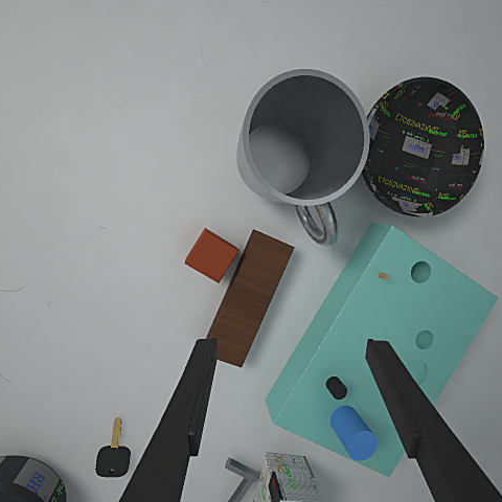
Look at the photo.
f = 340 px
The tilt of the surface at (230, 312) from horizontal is 0°.
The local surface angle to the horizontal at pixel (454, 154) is 44°.
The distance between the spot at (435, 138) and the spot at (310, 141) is 11.8 centimeters.
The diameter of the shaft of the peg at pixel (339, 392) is 1.3 centimeters.
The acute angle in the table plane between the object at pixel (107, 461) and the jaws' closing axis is 81°.
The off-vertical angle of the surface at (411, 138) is 90°.
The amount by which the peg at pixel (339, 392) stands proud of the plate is 1.4 centimeters.
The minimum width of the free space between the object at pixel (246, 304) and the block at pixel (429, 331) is 4.1 centimeters.
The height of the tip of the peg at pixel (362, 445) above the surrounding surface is 3.3 centimeters.
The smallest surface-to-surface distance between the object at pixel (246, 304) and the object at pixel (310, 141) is 1.6 centimeters.
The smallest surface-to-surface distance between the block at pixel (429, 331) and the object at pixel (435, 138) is 1.2 centimeters.
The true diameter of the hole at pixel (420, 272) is 1.9 centimeters.
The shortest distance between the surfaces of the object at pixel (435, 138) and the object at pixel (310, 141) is 2.5 centimeters.
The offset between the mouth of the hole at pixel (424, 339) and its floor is 0.9 centimeters.
